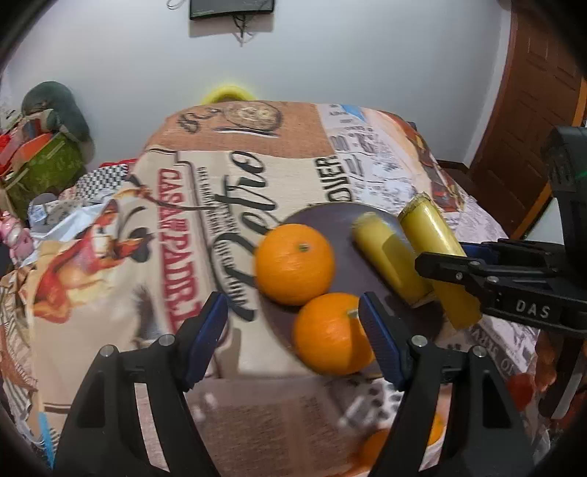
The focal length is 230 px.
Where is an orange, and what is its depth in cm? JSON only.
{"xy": [294, 257], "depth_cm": 16.3}
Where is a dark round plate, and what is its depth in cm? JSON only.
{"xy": [355, 277], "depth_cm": 21.4}
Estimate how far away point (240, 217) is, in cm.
26.5
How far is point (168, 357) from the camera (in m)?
0.06
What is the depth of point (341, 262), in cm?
22.5
